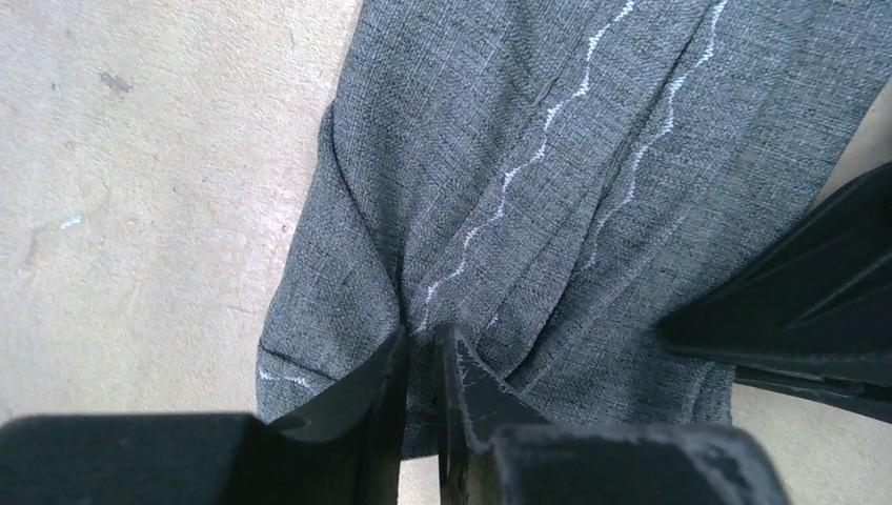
To line up with the cloth seen at column 581, row 147, the gripper must shift right.
